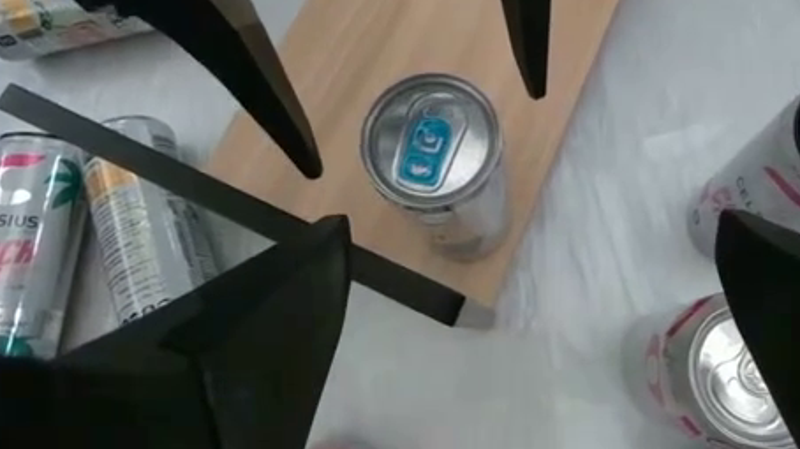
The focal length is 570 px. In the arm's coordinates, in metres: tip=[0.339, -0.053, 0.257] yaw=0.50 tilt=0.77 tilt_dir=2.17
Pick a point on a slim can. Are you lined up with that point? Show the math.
Slim can: at (6, 312)
Going straight down, the gripper lands at: (533, 348)
Gap right in the image: about -0.311 m
Gap up in the image: about 0.016 m
Image right, in the arm's axes = (cos(yaw), sin(yaw)) = (cos(0.50), sin(0.50)) = (0.878, 0.479)
Image up, in the arm's axes = (-sin(yaw), cos(yaw)) = (-0.479, 0.878)
Move = gap right * image right + gap up * image up = -0.311 * (0.878, 0.479) + 0.016 * (-0.479, 0.878) = (-0.281, -0.135) m
Goal = tip + move = (0.339, -0.053) + (-0.281, -0.135) = (0.058, -0.188) m
Distance to move = sqrt((-0.281)^2 + (-0.135)^2) = 0.312 m
Lined up (within 0.02 m)? 0.312 >= 0.02, so no
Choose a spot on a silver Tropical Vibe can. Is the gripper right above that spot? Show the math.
Silver Tropical Vibe can: at (698, 388)
Going straight down, the gripper lands at: (533, 348)
Gap right in the image: about 0.067 m
Gap up in the image: about -0.024 m
Image right, in the arm's axes = (cos(yaw), sin(yaw)) = (cos(0.50), sin(0.50)) = (0.878, 0.479)
Image up, in the arm's axes = (-sin(yaw), cos(yaw)) = (-0.479, 0.878)
Move = gap right * image right + gap up * image up = 0.067 * (0.878, 0.479) + (-0.024) * (-0.479, 0.878) = (0.070, 0.011) m
Goal = tip + move = (0.339, -0.053) + (0.070, 0.011) = (0.409, -0.042) m
Distance to move = sqrt(0.070^2 + 0.011^2) = 0.071 m
Lined up (within 0.02 m)? 0.071 >= 0.02, so no
